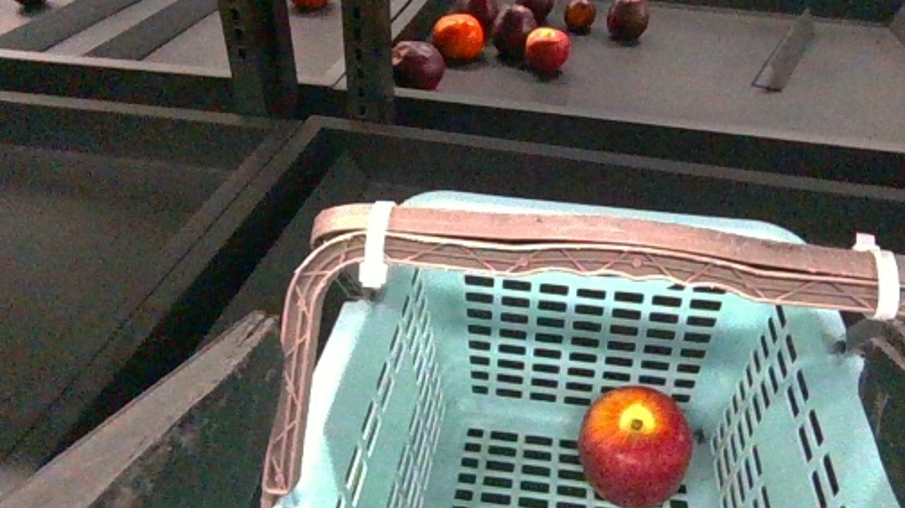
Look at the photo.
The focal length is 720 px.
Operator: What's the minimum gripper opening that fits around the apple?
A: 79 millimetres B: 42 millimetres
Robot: A
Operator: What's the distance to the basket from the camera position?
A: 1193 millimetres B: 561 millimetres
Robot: B
